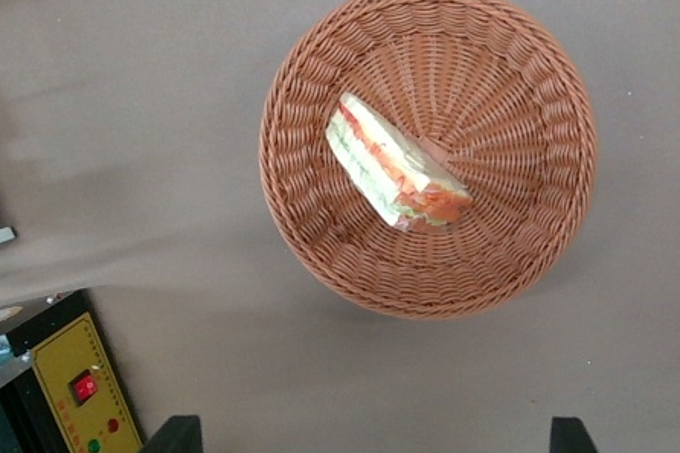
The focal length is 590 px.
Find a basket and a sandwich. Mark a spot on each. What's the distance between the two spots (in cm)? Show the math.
Basket: at (528, 214), depth ~ 56.1 cm
Sandwich: at (391, 162), depth ~ 46.8 cm
Difference across the image ~ 13.0 cm
Depth difference = 56.1 - 46.8 = 9.3 cm
Total distance = sqrt(difference across the image**2 + depth difference**2) = sqrt(13.0**2 + 9.3**2) = 16.0 cm
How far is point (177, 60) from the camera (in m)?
0.552
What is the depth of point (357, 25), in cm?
50.1
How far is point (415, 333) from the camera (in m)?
0.618
